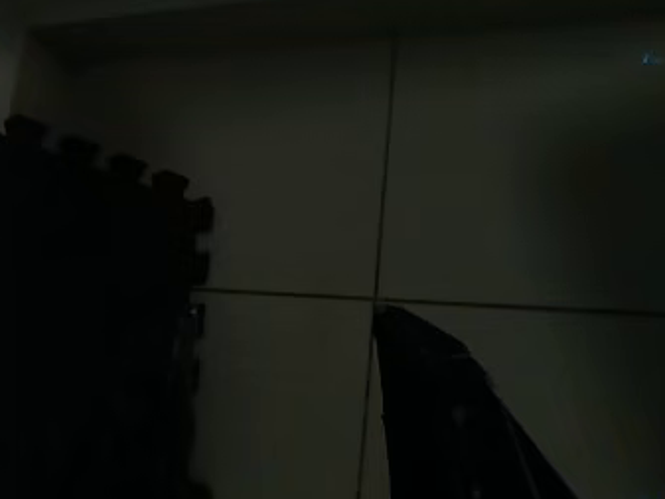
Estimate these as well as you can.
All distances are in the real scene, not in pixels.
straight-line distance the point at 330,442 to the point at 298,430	0.030m
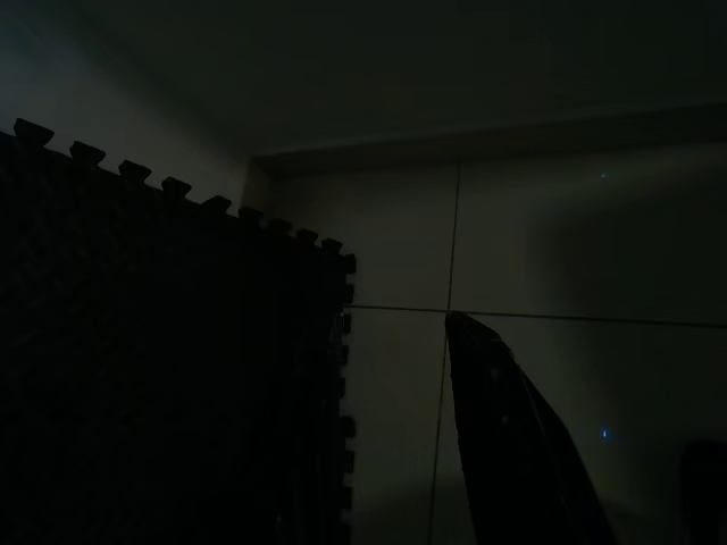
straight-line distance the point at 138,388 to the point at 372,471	0.374m
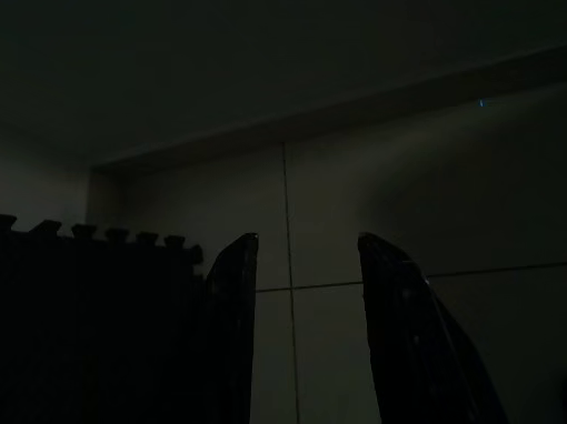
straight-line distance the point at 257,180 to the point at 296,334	0.283m
